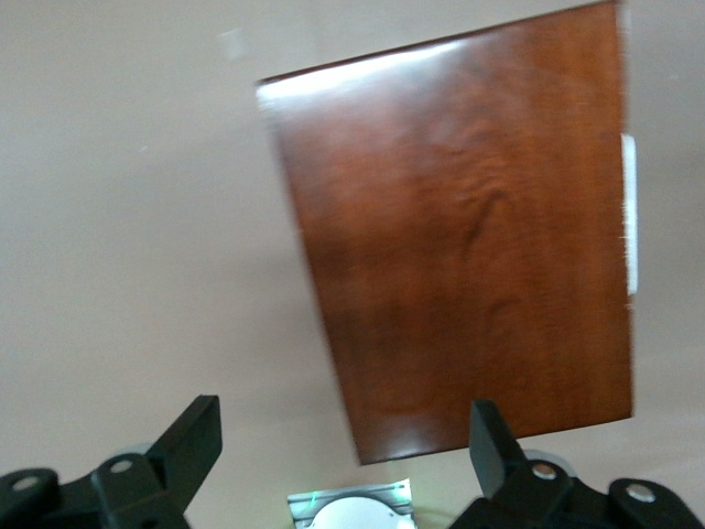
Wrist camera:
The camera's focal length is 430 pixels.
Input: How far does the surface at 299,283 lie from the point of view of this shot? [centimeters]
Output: 56.5 centimetres
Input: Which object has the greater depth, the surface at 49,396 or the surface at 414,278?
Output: The surface at 49,396
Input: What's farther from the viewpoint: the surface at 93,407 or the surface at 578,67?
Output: The surface at 93,407
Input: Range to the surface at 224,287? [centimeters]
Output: 56.7 centimetres
